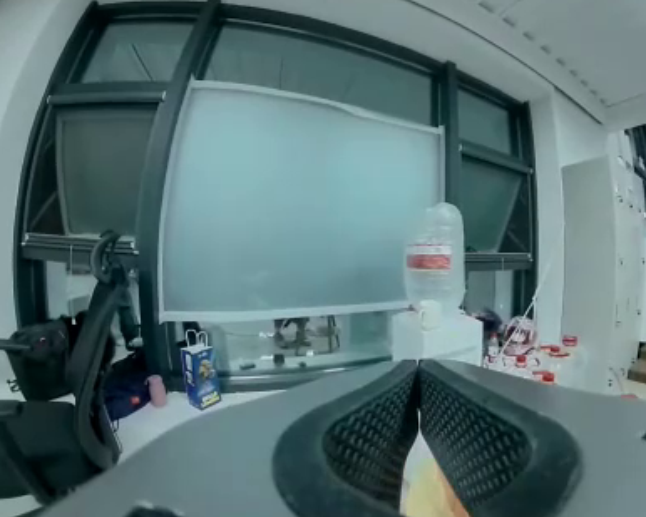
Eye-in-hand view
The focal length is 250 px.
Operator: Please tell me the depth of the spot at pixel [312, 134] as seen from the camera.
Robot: 1.38 m
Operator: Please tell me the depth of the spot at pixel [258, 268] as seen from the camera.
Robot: 1.38 m
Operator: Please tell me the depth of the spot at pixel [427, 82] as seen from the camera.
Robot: 1.55 m
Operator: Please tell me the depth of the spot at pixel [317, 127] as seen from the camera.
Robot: 1.38 m
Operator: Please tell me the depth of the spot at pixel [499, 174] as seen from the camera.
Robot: 1.62 m
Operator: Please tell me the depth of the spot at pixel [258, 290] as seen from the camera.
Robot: 1.39 m
